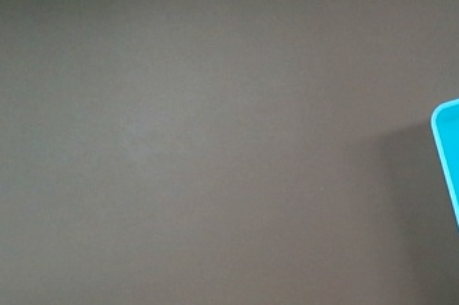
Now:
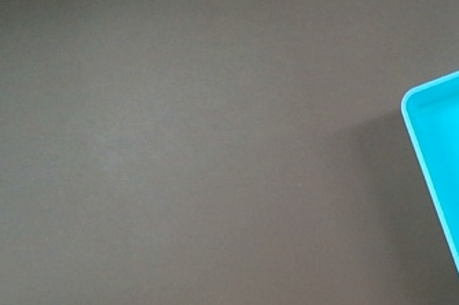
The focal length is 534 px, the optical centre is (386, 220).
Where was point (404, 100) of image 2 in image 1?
[434, 114]
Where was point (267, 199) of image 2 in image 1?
[290, 200]
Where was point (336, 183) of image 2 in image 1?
[358, 189]
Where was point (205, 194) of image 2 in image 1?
[229, 191]
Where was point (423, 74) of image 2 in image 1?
[451, 90]
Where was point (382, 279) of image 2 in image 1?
[396, 286]
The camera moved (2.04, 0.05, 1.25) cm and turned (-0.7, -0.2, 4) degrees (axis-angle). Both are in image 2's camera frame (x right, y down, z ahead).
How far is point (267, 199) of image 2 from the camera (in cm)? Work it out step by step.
Same point in image 1: (290, 200)
Lens distortion: small
Without the rotation = (290, 200) rotated by (0.7, 0.2, -4) degrees = (290, 200)
Shift in x = 290 - 267 = 23 px
Pixels from centre = 290 - 386 = -96 px
Depth = (focal length × move right - pixels from centre × move ahead) / shift = (534 × 2.04 - (-96) × 1.25) / 23 = (1089.36 - (-120)) / 23 = 1209.36 / 23 = 52.6 cm
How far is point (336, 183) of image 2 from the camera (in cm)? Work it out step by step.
Same point in image 1: (358, 189)
Lens distortion: small
Without the rotation = (358, 189) rotated by (0.7, 0.2, -4) degrees = (358, 184)
Shift in x = 358 - 336 = 22 px
Pixels from centre = 358 - 386 = -28 px
Depth = (focal length × move right - pixels from centre × move ahead) / shift = (534 × 2.04 - (-28) × 1.25) / 22 = (1089.36 - (-35)) / 22 = 1124.36 / 22 = 51.1 cm
